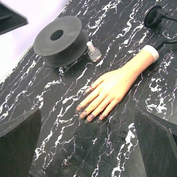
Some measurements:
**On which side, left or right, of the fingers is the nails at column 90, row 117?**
right

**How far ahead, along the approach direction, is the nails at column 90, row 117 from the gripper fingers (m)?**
0.129 m

